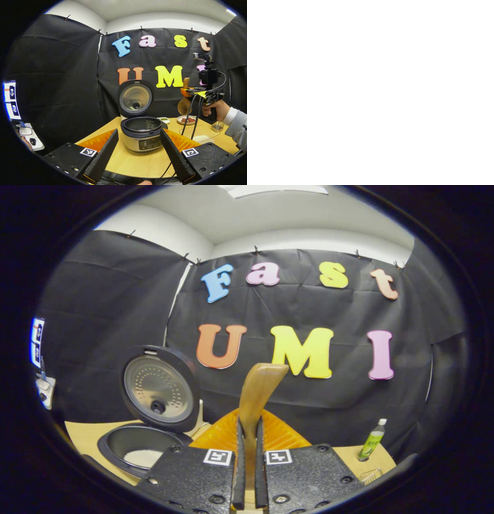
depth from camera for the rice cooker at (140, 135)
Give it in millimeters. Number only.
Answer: 332
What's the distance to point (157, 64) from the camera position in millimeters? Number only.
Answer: 1018
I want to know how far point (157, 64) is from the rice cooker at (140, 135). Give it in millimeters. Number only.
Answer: 976
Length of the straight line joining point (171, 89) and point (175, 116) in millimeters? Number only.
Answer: 385
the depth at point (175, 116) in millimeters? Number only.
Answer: 943
